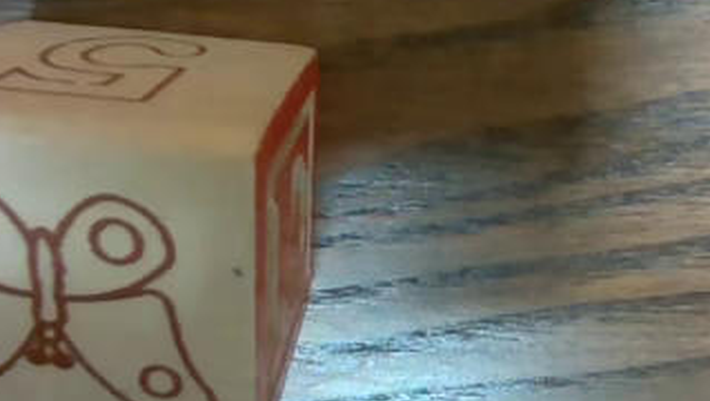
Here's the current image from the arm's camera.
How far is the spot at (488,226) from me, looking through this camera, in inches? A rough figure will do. About 3 in.
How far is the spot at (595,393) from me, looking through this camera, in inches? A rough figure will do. About 4 in.
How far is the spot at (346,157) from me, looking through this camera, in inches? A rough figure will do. About 3 in.
